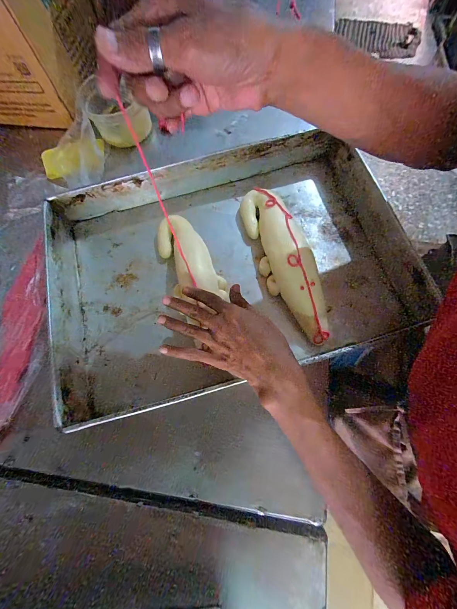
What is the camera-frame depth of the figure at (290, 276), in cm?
40.1
